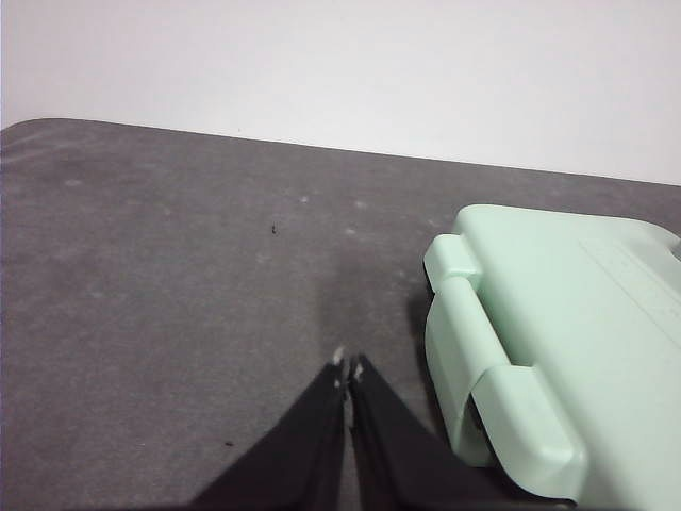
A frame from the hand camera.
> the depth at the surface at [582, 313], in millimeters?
243 mm
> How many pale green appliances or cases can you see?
I can see one pale green appliance or case.
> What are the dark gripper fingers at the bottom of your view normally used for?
They are used for grasping and holding objects.
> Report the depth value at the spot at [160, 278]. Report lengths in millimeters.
372 mm
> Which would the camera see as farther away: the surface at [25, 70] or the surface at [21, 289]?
the surface at [25, 70]
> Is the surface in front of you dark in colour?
Yes, it's dark grey.
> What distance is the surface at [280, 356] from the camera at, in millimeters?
316 mm
